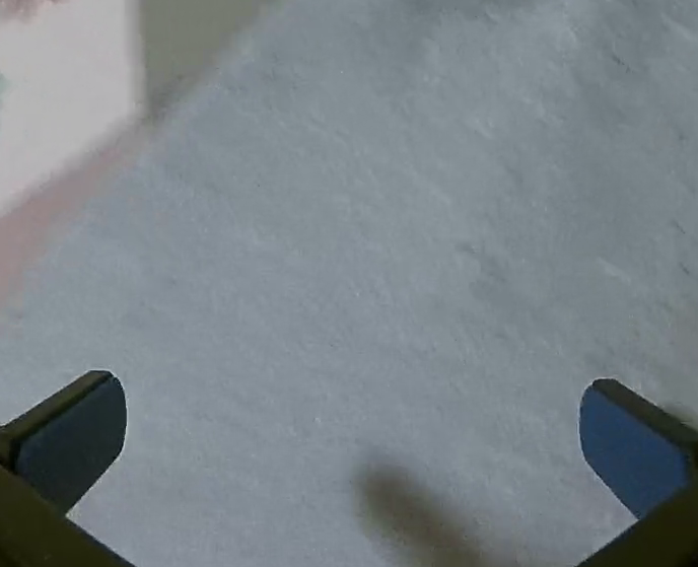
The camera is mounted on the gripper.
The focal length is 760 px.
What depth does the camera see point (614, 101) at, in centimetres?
19.1 centimetres
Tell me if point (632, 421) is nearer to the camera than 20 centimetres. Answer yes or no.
yes
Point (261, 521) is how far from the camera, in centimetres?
22.0 centimetres
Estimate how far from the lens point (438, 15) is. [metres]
0.223 metres
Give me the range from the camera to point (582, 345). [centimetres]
18.5 centimetres
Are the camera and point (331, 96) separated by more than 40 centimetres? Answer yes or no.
no
